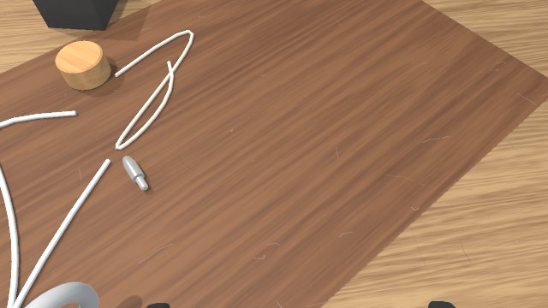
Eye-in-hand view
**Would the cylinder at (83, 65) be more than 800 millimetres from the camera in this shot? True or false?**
False

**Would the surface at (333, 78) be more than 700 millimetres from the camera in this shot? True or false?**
False

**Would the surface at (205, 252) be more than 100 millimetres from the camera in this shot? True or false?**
True

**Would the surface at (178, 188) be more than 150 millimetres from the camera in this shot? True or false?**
True

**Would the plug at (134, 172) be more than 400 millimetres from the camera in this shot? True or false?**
False

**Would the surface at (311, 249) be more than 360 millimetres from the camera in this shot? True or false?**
False

